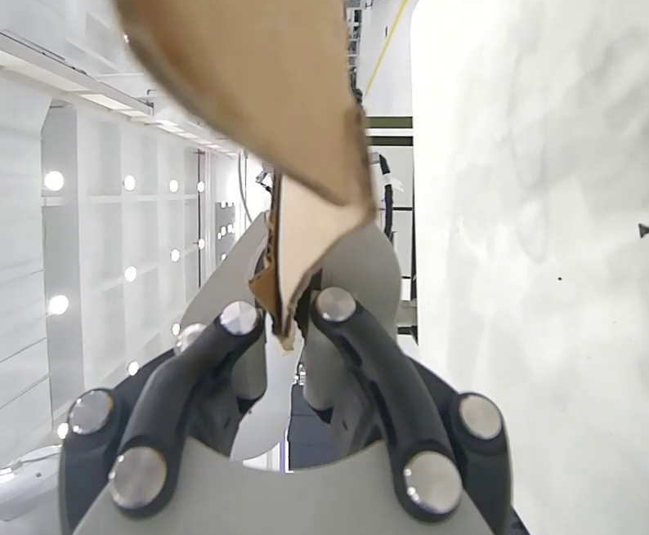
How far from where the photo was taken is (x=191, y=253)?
6268 mm

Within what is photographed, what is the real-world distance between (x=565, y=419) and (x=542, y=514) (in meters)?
0.093

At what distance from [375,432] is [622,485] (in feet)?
0.787

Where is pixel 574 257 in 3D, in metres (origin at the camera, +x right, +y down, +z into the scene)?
(0.164, -0.007, 0.259)

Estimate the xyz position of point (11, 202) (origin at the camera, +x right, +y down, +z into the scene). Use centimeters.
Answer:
(-316.5, -63.5, 365.2)

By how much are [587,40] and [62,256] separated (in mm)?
5011

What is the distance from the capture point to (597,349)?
0.808 ft

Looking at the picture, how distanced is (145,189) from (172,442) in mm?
5873

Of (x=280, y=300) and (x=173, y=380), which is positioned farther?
(x=280, y=300)

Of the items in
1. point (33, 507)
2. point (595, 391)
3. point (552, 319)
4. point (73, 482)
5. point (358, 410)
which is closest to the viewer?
point (73, 482)

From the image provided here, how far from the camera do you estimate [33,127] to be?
149.94 inches

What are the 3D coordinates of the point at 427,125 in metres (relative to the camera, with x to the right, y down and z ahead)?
(0.150, -0.206, 0.545)

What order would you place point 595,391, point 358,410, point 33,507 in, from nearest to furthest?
point 358,410 < point 595,391 < point 33,507

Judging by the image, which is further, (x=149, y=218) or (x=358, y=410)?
(x=149, y=218)

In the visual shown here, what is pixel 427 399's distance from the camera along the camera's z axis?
77 mm

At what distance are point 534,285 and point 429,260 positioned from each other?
0.280 metres

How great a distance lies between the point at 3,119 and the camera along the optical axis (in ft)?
11.516

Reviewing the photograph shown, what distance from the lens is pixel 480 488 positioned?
6.9 cm

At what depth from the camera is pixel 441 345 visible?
0.564 meters

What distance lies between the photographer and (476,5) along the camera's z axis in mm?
354

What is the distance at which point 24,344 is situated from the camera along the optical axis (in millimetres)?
3772

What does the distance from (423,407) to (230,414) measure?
0.041 m

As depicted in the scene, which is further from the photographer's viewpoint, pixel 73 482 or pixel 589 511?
pixel 589 511
